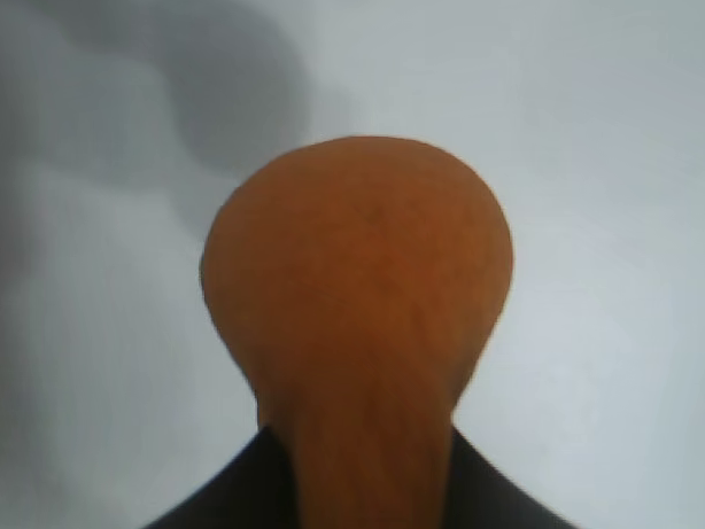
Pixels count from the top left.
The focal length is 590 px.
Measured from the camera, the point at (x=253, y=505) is 7 cm away.
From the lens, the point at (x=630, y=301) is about 31 cm away.
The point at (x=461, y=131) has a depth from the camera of 31 cm.
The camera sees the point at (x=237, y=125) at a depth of 31 cm.
